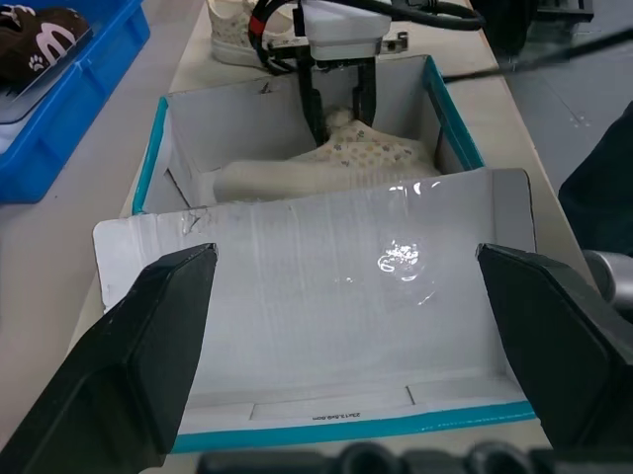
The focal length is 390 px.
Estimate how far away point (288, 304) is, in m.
0.22
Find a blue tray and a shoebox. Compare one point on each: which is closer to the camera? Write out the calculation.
Blue tray: pixel (34, 160), depth ~ 36.0 cm
Shoebox: pixel (350, 330), depth ~ 22.4 cm
Comparison: 22.4 < 36.0
Closer: shoebox
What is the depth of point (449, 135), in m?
0.27
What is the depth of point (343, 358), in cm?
22.9
